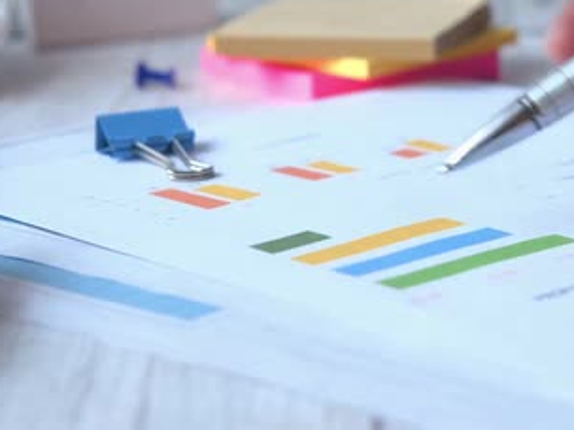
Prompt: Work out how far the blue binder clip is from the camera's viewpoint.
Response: Maybe 60.8cm.

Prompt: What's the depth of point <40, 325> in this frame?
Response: 49.8cm.

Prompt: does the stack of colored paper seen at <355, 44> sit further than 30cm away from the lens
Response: Yes

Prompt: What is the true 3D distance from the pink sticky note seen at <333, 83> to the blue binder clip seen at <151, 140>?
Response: Roughly 9.2cm.

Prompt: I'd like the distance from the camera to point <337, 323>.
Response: Somewhere near 48.6cm.

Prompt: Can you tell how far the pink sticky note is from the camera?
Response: That's 68.3cm.

